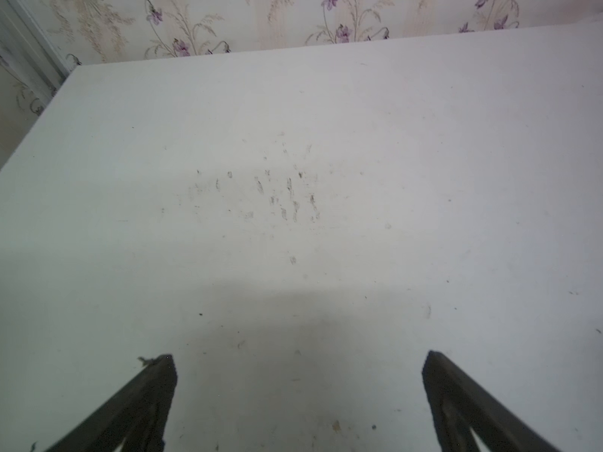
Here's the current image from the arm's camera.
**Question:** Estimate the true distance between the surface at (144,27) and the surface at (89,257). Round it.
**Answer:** Looks like 30 cm.

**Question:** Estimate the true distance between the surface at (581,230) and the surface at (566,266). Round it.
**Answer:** Looks like 4 cm.

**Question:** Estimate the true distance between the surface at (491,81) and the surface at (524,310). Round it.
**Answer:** Looks like 25 cm.

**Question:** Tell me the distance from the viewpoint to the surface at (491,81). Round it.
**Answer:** I'd estimate 29 cm.

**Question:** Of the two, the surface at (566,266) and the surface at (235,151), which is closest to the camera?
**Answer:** Pretty sure it's the surface at (566,266).

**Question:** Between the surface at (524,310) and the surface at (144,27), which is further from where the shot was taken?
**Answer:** The surface at (144,27) is more distant.

